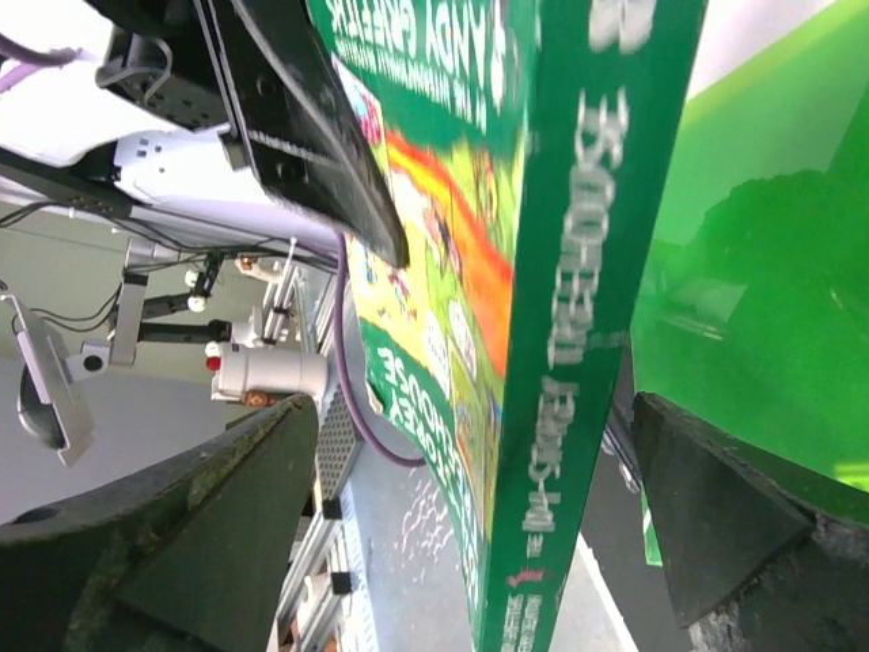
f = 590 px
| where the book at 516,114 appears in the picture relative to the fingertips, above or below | above |
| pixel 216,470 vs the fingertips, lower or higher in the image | lower |
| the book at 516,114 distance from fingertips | 8 cm |
